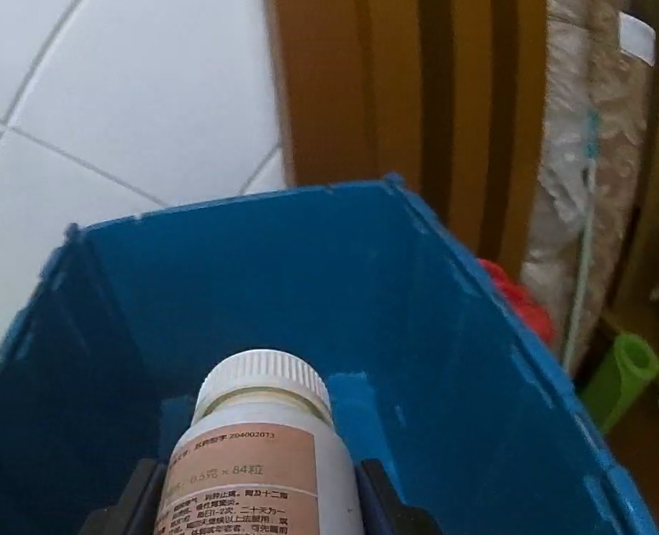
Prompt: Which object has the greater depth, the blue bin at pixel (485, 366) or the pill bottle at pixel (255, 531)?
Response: the blue bin

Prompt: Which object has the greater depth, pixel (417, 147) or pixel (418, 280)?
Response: pixel (417, 147)

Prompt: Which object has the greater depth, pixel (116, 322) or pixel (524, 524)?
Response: pixel (116, 322)

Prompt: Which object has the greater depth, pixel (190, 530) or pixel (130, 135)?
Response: pixel (130, 135)

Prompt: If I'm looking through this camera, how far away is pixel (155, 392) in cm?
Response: 61.8 cm

